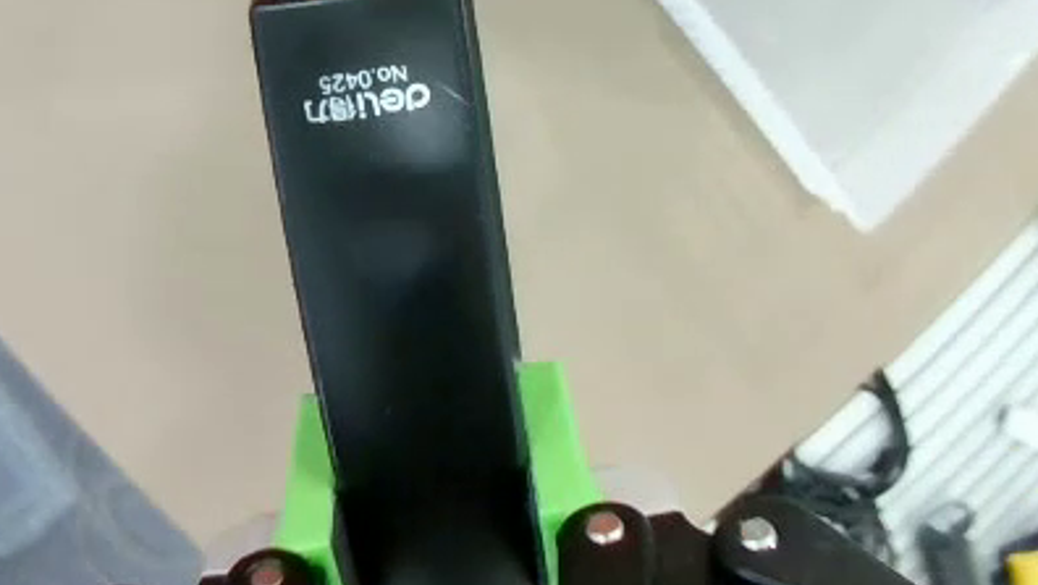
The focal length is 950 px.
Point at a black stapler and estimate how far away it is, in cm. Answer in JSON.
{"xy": [391, 308], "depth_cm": 11.7}
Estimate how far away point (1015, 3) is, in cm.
53.1
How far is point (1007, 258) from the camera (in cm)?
71.8
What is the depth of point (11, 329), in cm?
54.6
